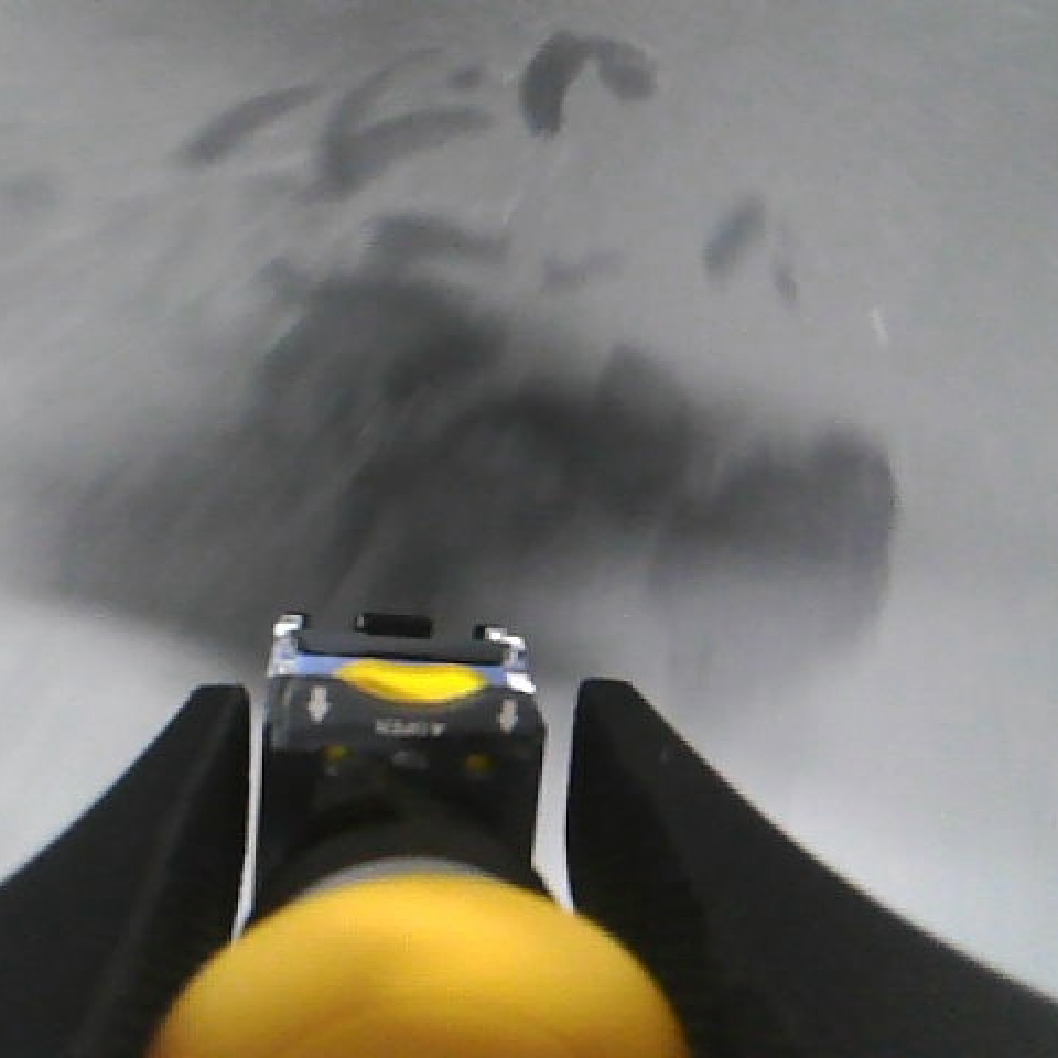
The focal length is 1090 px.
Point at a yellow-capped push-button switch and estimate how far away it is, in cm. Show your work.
Position in the image: (415, 684)
Endpoints: (337, 678), (483, 687)
Apparent size = √((483 - 337)² + (687 - 678)²) = 146 px
Physical size ≈ 1.5 cm
Distance from the camera = focal length × physical size / apparent size = 1090 × 1.5 / 146 = 11.2 cm
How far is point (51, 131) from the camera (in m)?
0.192
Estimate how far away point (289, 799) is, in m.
0.105
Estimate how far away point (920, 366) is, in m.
0.191
